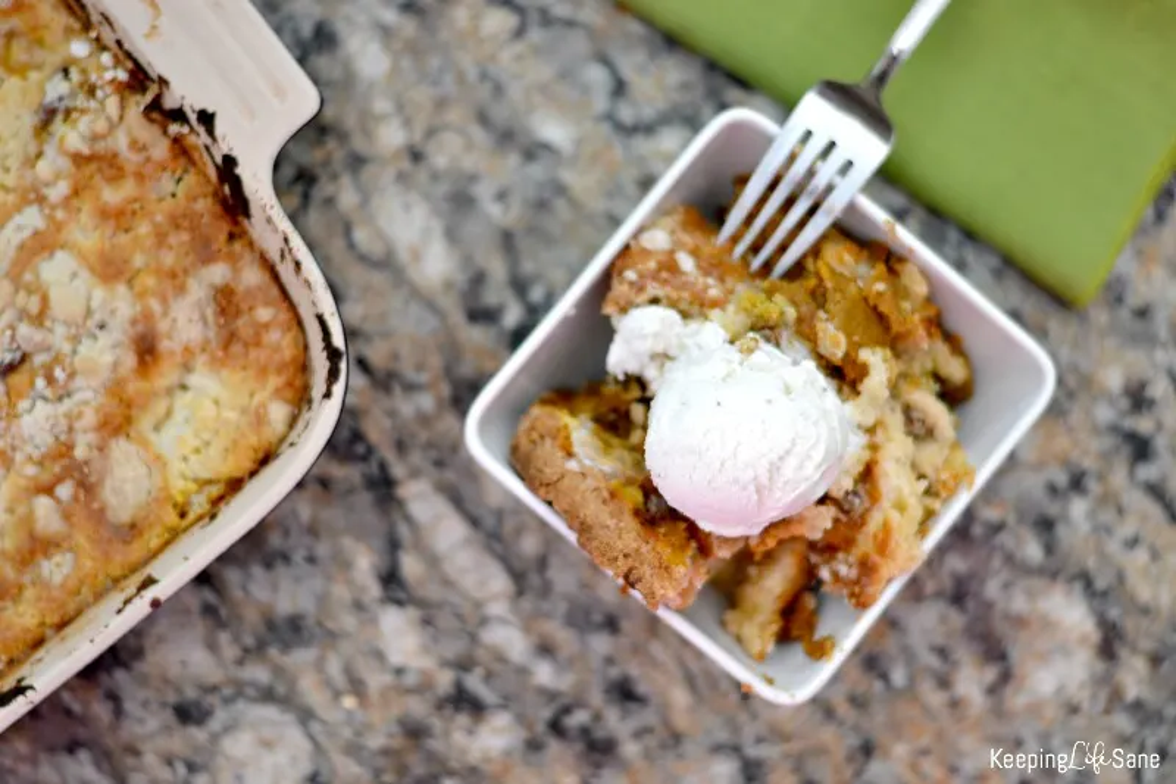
Query: Find the depth of the white square bowl. Measure in cm.
Result: 51.7
Query: Could you estimate how far the scoop of vanilla ice cream at (732, 421) is from the camera? Measure in cm.
Result: 45.5
Query: 8 cm: is the scoop of vanilla ice cream at (732, 421) wider than that?
Result: No
